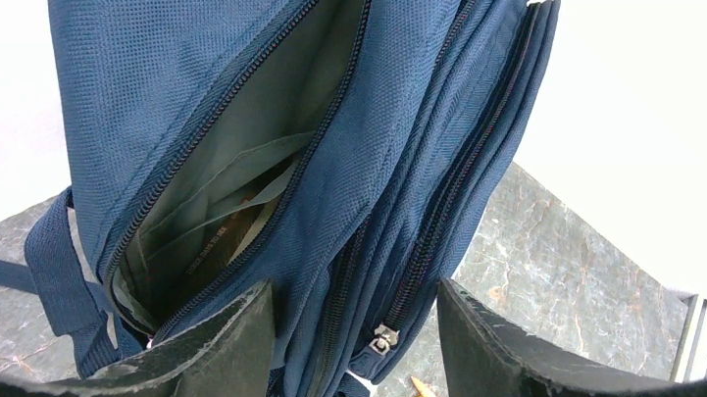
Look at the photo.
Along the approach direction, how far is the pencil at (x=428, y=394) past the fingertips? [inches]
3.2 in.
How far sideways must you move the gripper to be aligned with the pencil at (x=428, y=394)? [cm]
Right by 7.3 cm.
